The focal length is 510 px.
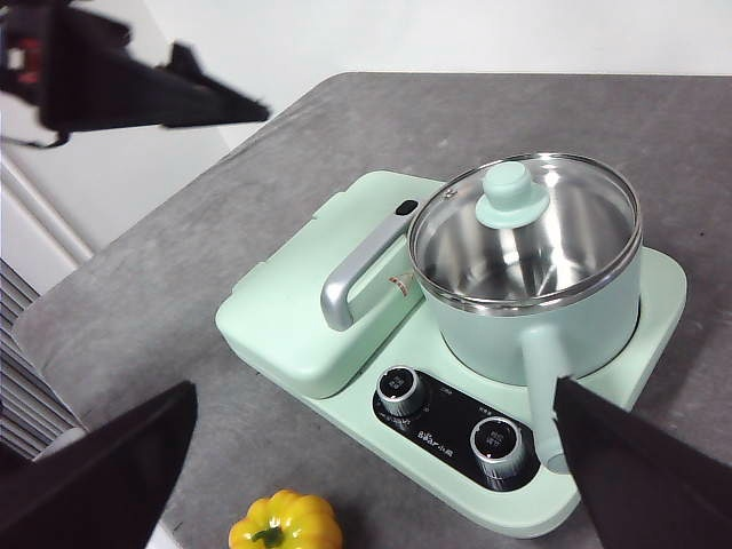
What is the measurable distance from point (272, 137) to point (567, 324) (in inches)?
30.68

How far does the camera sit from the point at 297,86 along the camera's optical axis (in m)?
1.25

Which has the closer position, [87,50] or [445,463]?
[87,50]

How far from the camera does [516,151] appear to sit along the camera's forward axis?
67.9 cm

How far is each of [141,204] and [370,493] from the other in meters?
1.17

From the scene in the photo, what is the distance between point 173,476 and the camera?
111 millimetres

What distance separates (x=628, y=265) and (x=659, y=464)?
26.2 cm

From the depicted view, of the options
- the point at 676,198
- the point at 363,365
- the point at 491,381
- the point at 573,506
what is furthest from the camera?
the point at 676,198

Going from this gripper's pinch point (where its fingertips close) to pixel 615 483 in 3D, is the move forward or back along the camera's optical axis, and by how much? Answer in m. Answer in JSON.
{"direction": "back", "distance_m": 0.028}

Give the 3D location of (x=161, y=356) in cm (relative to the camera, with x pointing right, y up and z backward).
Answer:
(-25.4, -10.0, -61.7)

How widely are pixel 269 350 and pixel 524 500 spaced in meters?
0.23

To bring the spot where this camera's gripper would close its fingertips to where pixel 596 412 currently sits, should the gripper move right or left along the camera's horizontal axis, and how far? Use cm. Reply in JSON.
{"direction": "right", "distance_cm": 4.2}

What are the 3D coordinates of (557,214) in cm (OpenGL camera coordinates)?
(12.4, 4.0, -35.2)

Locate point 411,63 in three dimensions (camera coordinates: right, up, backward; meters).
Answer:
(0.068, 0.395, -0.975)

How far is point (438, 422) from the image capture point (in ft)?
1.22

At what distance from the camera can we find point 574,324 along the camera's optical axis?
32.2 centimetres

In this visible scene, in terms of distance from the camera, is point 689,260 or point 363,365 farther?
point 689,260

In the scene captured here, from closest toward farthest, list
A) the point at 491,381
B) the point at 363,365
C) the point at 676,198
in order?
the point at 491,381
the point at 363,365
the point at 676,198

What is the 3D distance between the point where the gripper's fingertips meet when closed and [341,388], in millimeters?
304

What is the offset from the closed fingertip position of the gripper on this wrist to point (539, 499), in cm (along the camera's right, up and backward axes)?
(9.8, -10.8, -19.1)

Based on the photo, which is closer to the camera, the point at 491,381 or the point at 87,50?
the point at 87,50

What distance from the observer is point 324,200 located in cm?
75.2

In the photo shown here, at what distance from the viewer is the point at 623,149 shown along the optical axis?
0.61 metres

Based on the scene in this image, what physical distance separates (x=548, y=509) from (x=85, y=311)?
68.1 centimetres

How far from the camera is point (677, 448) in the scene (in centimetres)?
8.8

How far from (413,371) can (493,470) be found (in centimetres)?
9.2

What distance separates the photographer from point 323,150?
34.12 inches
